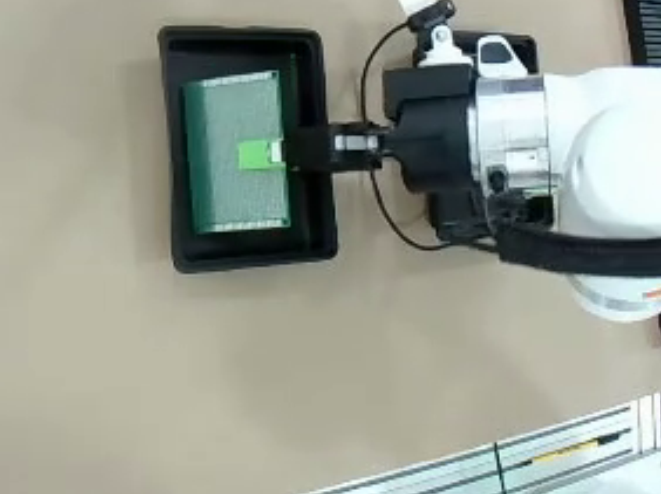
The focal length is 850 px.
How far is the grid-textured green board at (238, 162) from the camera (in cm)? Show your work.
True size ≈ 11.7 cm
Endpoints: (232, 76), (243, 227)
Apparent size = √((243 − 232)² + (227 − 76)²) = 151 px
Distance = focal length × true size ÷ apparent size = 850 × 11.7 ÷ 151 = 65.9 cm
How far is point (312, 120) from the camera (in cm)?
68.5
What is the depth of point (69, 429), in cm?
62.4
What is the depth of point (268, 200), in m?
0.65
